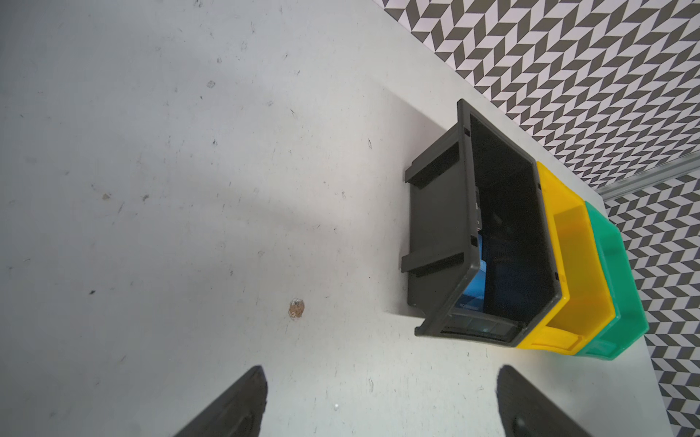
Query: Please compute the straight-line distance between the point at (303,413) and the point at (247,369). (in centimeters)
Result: ~4.4cm
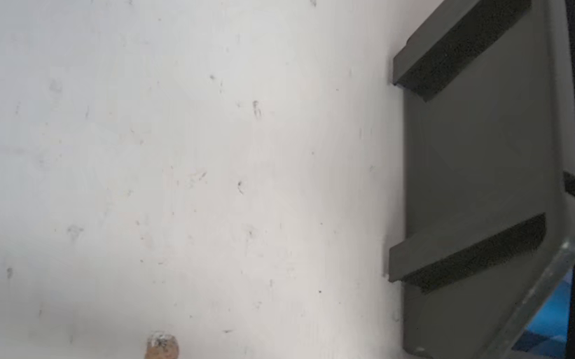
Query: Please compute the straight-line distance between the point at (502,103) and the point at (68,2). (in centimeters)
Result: ~14.8cm
